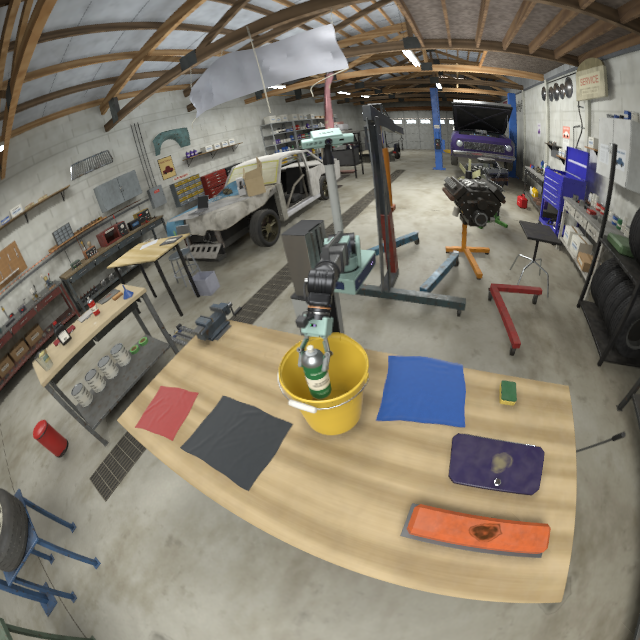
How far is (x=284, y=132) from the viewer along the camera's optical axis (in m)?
8.752

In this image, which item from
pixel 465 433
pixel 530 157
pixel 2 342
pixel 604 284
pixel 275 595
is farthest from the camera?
pixel 530 157

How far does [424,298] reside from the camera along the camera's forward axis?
2.639 m

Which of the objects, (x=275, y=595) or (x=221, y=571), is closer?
(x=275, y=595)

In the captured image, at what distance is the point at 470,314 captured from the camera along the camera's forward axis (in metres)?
2.602

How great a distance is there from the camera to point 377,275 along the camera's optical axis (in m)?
3.445

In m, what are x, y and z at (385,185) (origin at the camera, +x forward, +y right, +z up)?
(2.265, 0.580, 1.191)

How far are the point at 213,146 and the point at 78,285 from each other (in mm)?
5118

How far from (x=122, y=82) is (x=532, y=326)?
737.7 cm

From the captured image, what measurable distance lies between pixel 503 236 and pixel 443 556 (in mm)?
4798

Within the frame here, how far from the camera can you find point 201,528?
139.1 centimetres

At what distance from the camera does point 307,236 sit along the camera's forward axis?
1388mm

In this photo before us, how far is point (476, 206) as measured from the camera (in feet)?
8.350

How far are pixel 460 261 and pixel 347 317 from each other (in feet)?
6.125

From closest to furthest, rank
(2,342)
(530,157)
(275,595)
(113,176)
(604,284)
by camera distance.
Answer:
(275,595) < (604,284) < (2,342) < (113,176) < (530,157)

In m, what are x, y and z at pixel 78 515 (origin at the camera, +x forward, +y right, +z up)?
(1.350, -2.055, -1.664)

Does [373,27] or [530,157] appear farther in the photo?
[530,157]

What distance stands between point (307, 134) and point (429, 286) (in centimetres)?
1059.7

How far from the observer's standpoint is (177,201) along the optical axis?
20.196 ft

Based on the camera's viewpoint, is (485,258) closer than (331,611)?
No

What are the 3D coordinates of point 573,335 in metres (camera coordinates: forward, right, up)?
(2.059, 2.580, -0.158)

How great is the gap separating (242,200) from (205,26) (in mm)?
3705

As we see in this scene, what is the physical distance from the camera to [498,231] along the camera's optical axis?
407.5 cm
